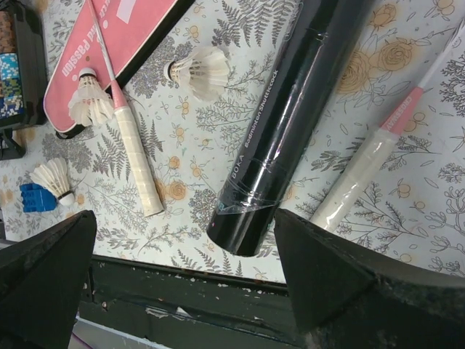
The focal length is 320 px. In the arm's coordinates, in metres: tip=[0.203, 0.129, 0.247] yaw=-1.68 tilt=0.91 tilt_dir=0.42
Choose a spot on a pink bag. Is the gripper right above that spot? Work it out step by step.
Pink bag: at (136, 21)
Going straight down, the gripper lands at: (306, 171)
Offset right in the image ≈ -0.227 m
Offset up in the image ≈ 0.198 m
Image right, in the arm's axes = (cos(yaw), sin(yaw)) = (cos(-1.68), sin(-1.68)) = (-0.109, -0.994)
Image up, in the arm's axes = (-sin(yaw), cos(yaw)) = (0.994, -0.109)
Move = offset right × image right + offset up × image up = -0.227 × (-0.109, -0.994) + 0.198 × (0.994, -0.109) = (0.222, 0.204) m
Target = tip + move = (0.203, 0.129) + (0.222, 0.204) = (0.425, 0.333) m
Length of the move = √(0.222² + 0.204²) = 0.301 m
Lined up (within 0.02 m)? 0.301 ≥ 0.02, so no
